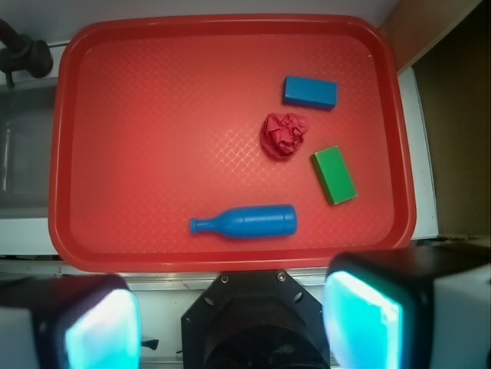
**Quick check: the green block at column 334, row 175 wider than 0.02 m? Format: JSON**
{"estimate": true}

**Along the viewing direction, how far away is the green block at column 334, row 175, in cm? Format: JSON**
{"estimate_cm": 27.9}

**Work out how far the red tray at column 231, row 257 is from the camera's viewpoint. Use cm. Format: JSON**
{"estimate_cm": 27.3}

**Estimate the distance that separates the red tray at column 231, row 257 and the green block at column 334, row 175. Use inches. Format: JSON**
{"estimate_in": 5.7}

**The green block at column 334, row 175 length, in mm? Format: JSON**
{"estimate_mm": 61}

